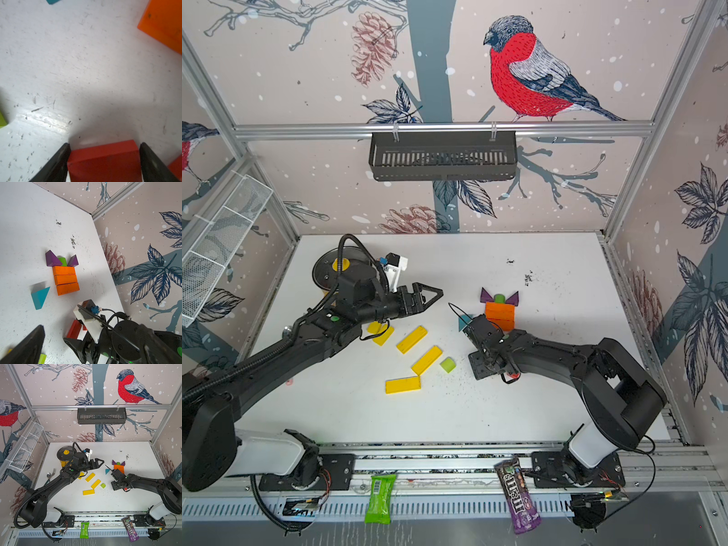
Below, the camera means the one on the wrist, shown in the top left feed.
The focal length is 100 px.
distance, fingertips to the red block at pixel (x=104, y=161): 1.4 centimetres
